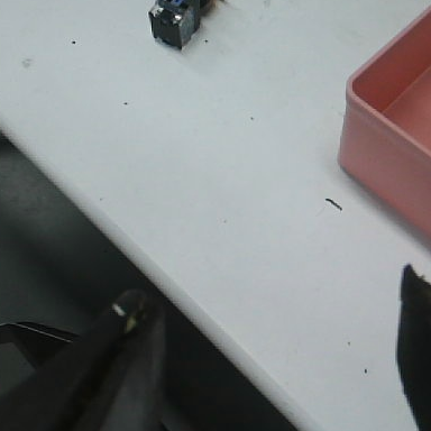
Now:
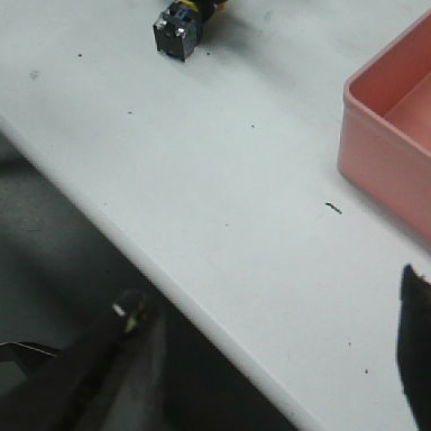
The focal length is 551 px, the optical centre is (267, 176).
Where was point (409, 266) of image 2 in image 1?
[409, 266]
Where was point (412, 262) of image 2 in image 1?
[412, 261]
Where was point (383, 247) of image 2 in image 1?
[384, 244]
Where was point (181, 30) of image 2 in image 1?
[178, 18]
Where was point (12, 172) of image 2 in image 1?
[8, 151]
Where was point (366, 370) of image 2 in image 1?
[365, 370]
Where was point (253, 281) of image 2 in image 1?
[252, 279]
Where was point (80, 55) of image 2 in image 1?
[74, 42]
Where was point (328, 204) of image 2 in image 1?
[328, 200]
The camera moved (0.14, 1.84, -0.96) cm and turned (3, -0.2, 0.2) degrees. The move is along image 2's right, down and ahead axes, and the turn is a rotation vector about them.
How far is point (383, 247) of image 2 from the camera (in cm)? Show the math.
Same point in image 1: (384, 244)
Lens distortion: small
With the camera's turn undone = (384, 244) rotated by (-3, 0.2, -0.2) degrees = (387, 273)
Parallax in y = 273 - 247 = 26 px
Pixels from centre = 273 - 176 = 97 px
Depth = (focal length · move down - pixels from centre · move ahead) / parallax = (551 · 1.84 - 97 · (-0.96)) / 26 = (1013.84 - (-93.12)) / 26 = 1106.96 / 26 = 42.6 cm
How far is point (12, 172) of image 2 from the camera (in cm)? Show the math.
Same point in image 1: (8, 151)
Lens distortion: small
With the camera's turn undone = (8, 151) rotated by (-3, 0.2, -0.2) degrees = (11, 181)
Parallax in y = 181 - 172 = 9 px, too small to triangulate
Depth by eye ≈ 130.1 cm
